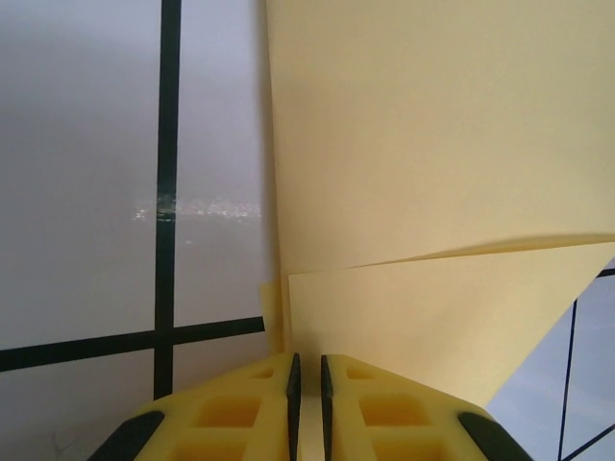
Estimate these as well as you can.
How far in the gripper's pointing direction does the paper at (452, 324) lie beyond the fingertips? Roughly 36 millimetres.
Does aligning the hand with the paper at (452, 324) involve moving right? yes
